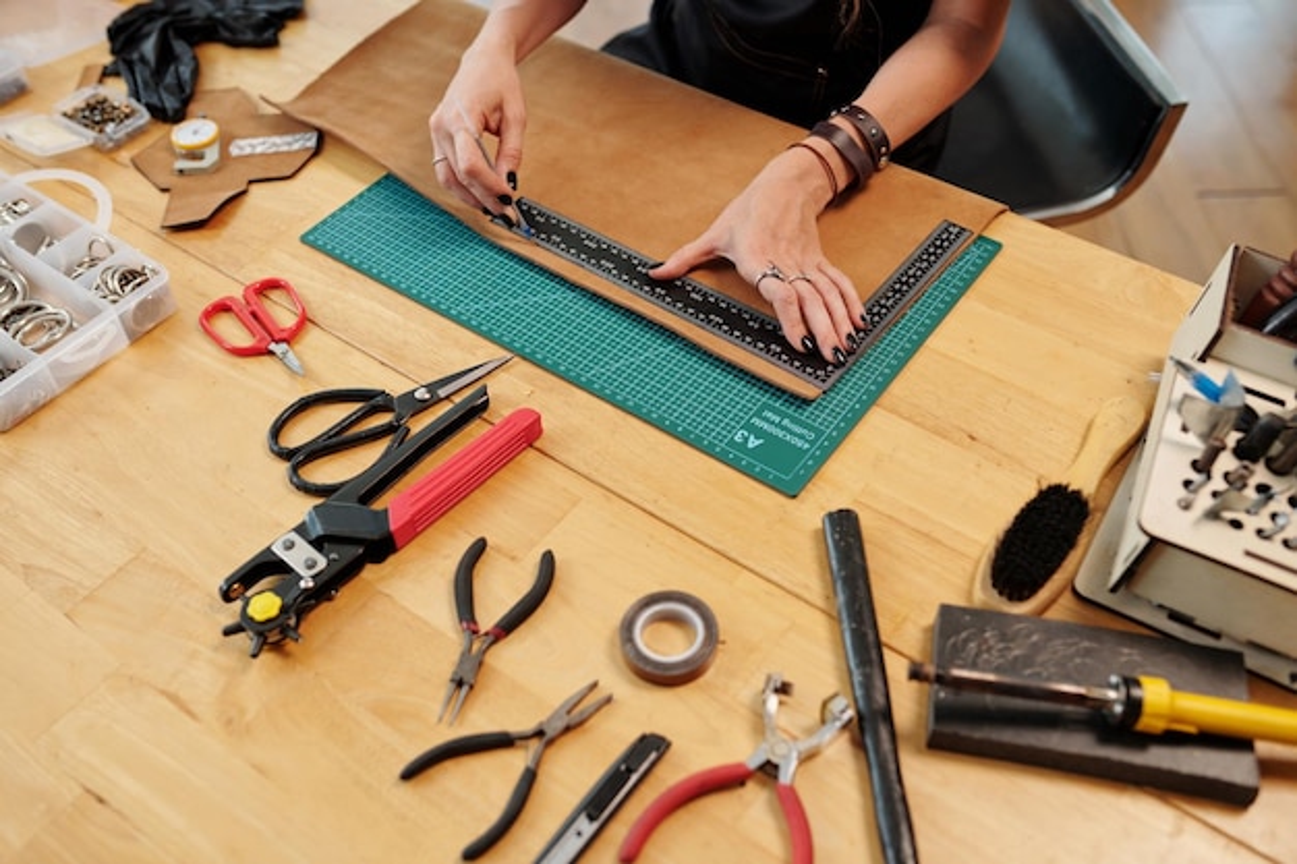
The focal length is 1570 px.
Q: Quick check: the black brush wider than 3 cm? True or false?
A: True.
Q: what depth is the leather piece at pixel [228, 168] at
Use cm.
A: About 136.4 cm.
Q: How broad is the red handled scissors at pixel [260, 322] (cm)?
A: About 7.9 cm.
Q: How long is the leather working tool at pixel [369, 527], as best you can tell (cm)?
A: About 25.4 cm.
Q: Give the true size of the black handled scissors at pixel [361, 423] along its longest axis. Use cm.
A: About 18.4 cm.
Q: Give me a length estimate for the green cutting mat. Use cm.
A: About 45.4 cm.
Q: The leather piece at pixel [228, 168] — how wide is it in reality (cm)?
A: About 12.6 cm.
